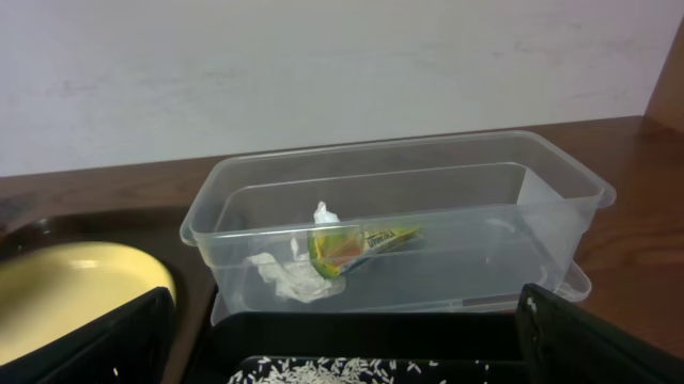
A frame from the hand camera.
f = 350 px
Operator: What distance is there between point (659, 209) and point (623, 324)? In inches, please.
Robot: Around 8.0in
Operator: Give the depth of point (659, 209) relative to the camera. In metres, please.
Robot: Around 0.389m
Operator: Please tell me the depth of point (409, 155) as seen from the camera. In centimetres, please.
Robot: Around 35.8cm
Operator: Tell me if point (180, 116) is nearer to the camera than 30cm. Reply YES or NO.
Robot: NO
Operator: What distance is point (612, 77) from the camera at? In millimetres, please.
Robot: Around 582mm
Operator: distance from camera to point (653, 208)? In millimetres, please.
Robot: Around 391mm
